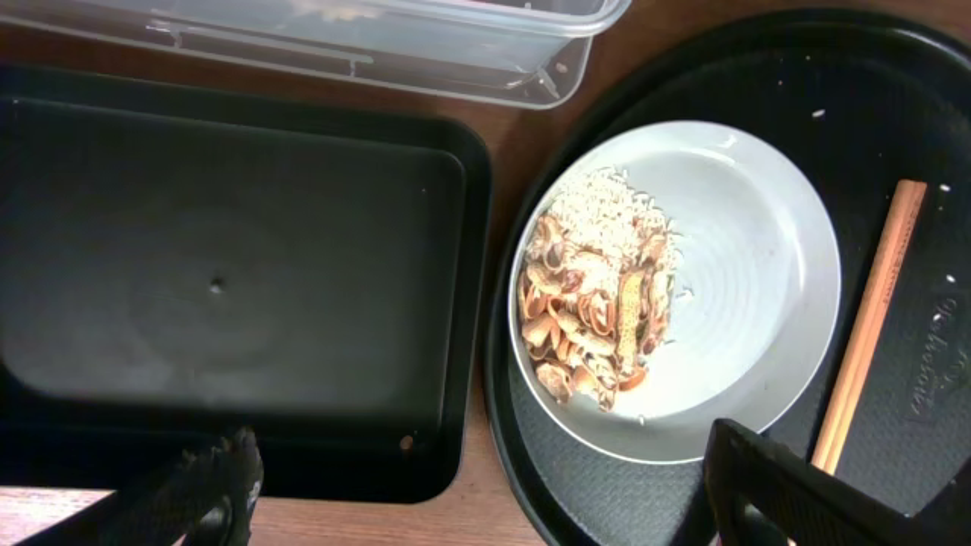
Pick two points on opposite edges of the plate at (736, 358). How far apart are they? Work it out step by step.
Actual size: about 18.7 cm
Edge pixels: (517, 359), (829, 221)
Apparent size = sqrt((829 - 517)^2 + (359 - 221)^2) = 341 px
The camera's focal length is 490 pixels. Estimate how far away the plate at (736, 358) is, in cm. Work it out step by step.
Distance from the camera = focal length * actual size / apparent size = 490 * 18.7 / 341 = 26.9 cm
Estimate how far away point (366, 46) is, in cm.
24.7
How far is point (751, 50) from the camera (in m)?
0.27
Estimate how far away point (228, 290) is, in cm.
25.7
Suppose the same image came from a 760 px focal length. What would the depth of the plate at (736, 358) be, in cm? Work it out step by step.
Distance from the camera = focal length * actual size / apparent size = 760 * 18.7 / 341 = 41.7 cm
